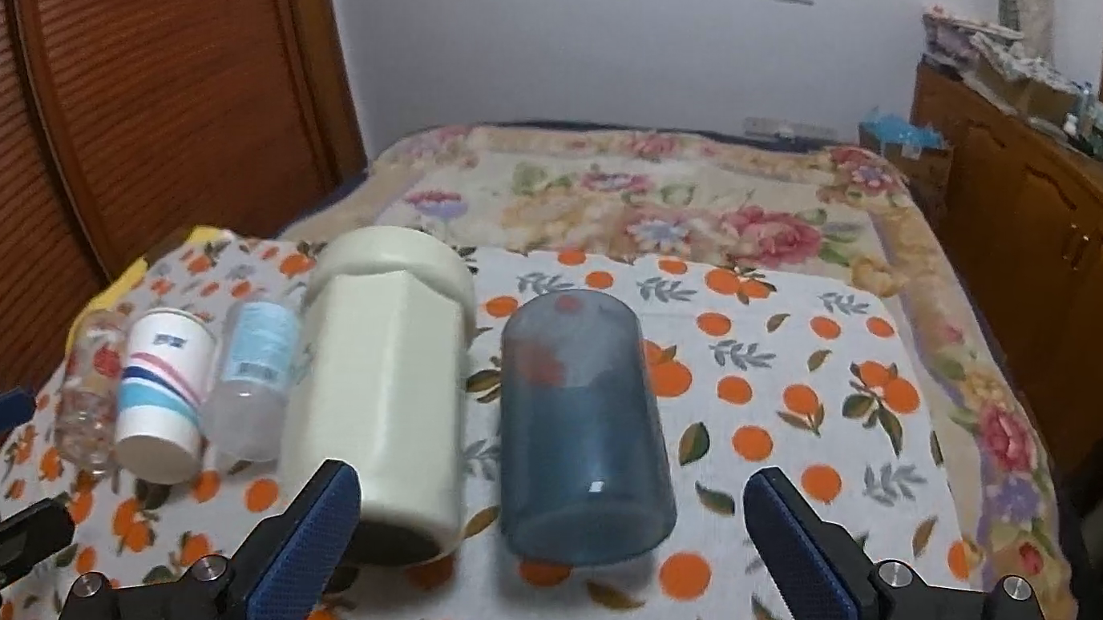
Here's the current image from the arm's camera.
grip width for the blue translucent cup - 0.059 m
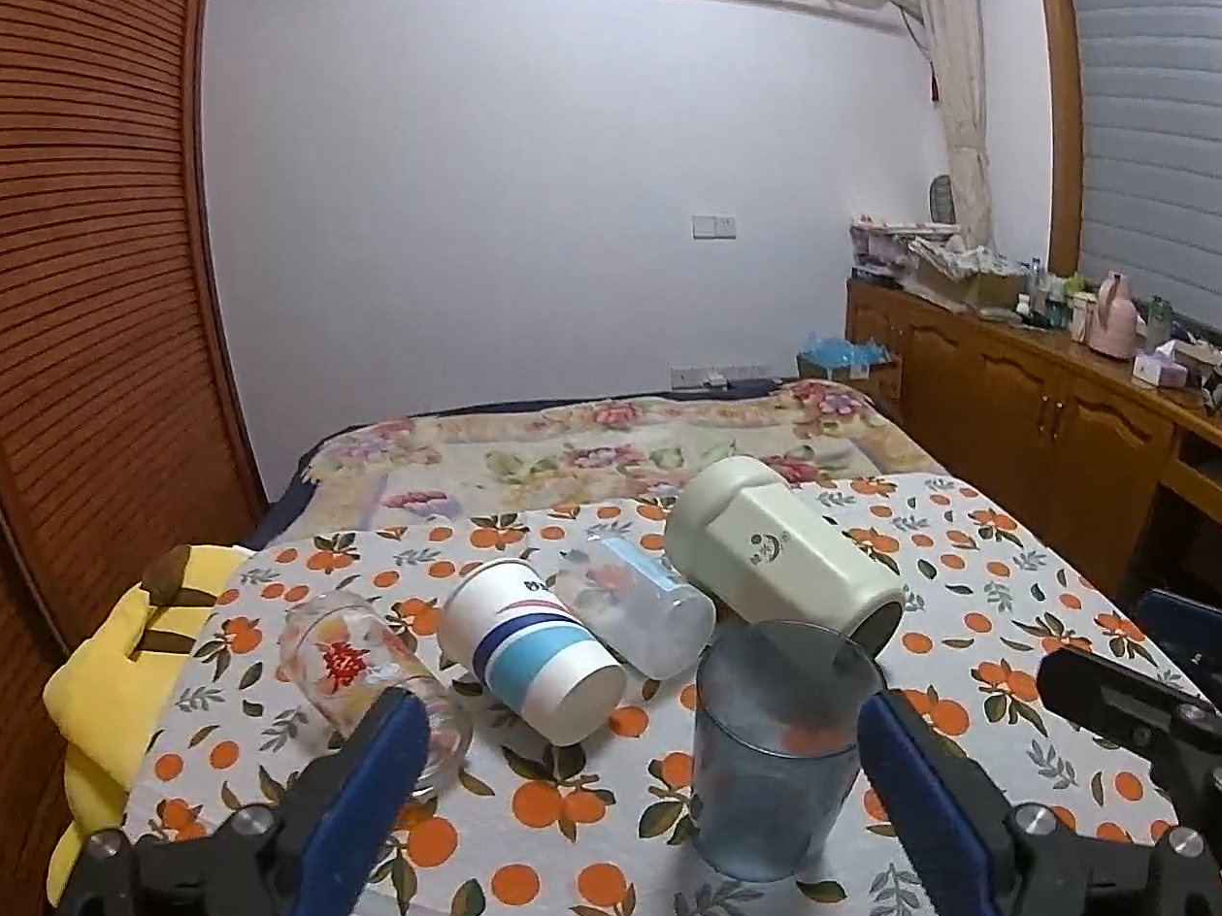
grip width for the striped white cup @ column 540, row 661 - 0.056 m
